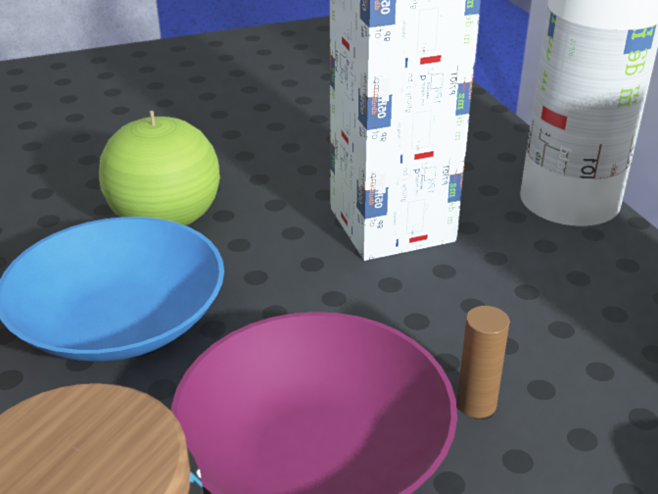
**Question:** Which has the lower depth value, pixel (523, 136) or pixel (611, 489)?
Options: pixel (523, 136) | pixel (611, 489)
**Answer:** pixel (611, 489)

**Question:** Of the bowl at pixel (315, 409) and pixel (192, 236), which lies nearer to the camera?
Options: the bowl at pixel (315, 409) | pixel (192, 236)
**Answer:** the bowl at pixel (315, 409)

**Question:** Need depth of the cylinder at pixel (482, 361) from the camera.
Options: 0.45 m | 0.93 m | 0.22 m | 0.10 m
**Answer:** 0.45 m

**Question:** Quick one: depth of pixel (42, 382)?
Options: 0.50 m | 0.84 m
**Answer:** 0.50 m

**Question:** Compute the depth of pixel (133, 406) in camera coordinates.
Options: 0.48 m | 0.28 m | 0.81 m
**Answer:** 0.28 m

